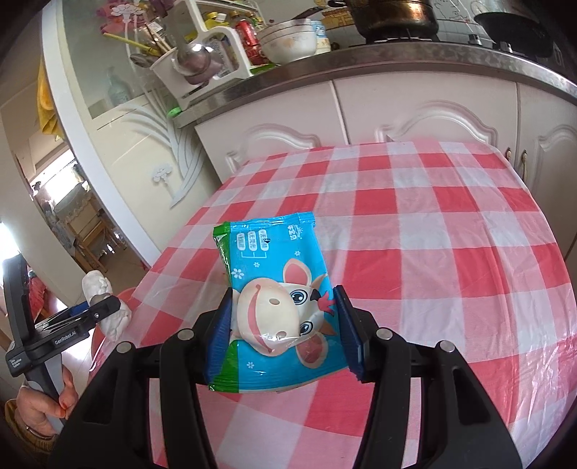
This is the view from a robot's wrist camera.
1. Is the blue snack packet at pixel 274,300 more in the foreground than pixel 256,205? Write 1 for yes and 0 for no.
1
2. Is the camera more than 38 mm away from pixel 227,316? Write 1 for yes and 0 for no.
1
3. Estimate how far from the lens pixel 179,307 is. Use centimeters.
23.9
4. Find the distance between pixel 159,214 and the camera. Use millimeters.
560
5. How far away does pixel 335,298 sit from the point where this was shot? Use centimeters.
10.7
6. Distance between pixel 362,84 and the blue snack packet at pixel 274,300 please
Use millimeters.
418
